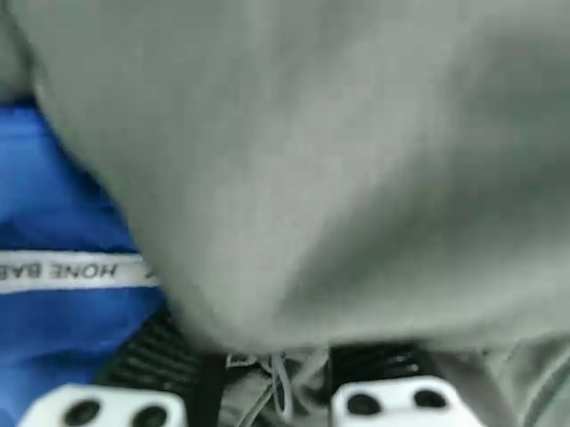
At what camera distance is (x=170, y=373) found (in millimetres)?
114

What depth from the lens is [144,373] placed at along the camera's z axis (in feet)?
0.369

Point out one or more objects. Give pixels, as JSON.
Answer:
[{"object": "bright blue shirt", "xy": [63, 222]}]

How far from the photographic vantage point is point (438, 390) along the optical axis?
4.01 inches

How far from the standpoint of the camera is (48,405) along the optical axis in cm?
9.4

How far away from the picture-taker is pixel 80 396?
98mm

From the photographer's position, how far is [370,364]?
0.115m

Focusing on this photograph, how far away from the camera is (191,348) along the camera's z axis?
126 millimetres
